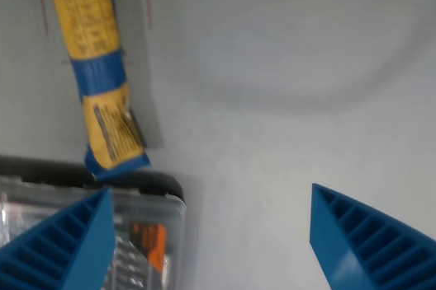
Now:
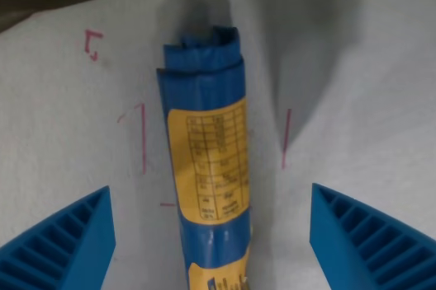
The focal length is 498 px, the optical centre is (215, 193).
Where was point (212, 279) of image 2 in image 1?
[96, 105]
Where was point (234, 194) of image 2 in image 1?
[100, 34]
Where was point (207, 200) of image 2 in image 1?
[81, 37]
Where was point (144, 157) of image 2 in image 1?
[46, 24]
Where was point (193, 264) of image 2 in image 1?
[83, 97]
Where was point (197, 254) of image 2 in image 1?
[84, 87]
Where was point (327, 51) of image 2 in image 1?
out of view
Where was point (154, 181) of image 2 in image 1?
[55, 43]
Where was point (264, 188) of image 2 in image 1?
[139, 45]
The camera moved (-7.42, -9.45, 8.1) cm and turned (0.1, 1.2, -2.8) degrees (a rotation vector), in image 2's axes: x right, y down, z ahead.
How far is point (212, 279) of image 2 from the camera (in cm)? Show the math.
In image 1: (96, 105)
Lens distortion: small
Corrected for the turn = (96, 105) rotated by (-0.1, -1.2, 2.8) degrees = (89, 99)
Disparity in y = 99 − 279 = -180 px
Pixels from centre = 99 − 193 = -94 px
Depth = (focal length × move down − pixels from centre × move ahead) ÷ disparity = (498 × (-9.45) − (-94) × 8.1) ÷ (-180) = (-4706.1 − (-761.4)) ÷ (-180) = -3944.7 ÷ (-180) = 21.9 cm
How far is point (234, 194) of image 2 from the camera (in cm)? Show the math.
In image 1: (100, 34)
Lens distortion: small
Corrected for the turn = (100, 34) rotated by (-0.1, -1.2, 2.8) degrees = (97, 28)
Disparity in y = 28 − 194 = -166 px
Pixels from centre = 28 − 193 = -165 px
Depth = (focal length × move down − pixels from centre × move ahead) ÷ disparity = (498 × (-9.45) − (-165) × 8.1) ÷ (-166) = (-4706.1 − (-1336.5)) ÷ (-166) = -3369.6 ÷ (-166) = 20.3 cm
